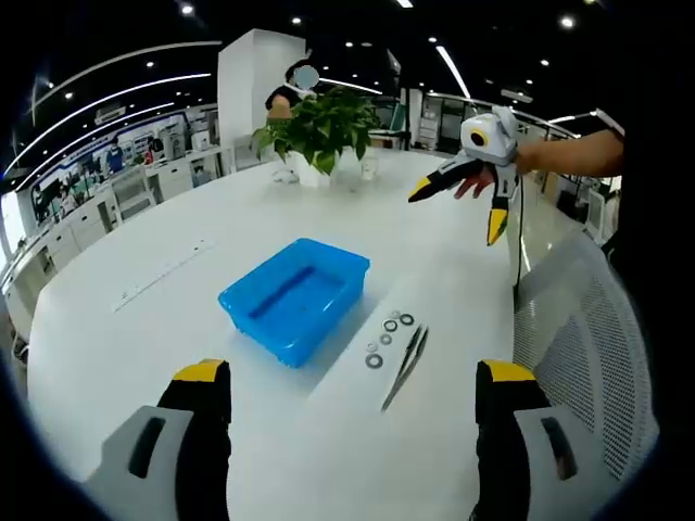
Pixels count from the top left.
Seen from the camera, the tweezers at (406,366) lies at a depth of 0.229 m.
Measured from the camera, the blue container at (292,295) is 0.314 m away.
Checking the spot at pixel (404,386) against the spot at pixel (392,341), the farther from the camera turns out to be the spot at pixel (392,341).
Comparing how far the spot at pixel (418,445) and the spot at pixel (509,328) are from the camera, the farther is the spot at pixel (509,328).
